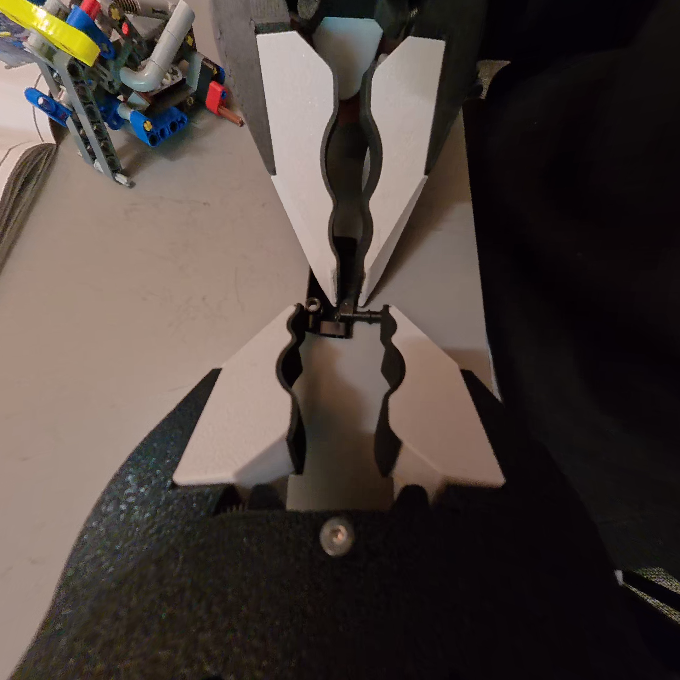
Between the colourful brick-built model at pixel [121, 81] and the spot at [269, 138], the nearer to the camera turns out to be the spot at [269, 138].
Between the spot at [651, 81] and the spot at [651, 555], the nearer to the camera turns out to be the spot at [651, 81].
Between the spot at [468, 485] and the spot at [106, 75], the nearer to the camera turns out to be the spot at [468, 485].
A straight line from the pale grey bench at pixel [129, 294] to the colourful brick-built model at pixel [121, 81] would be 10.9 centimeters long.
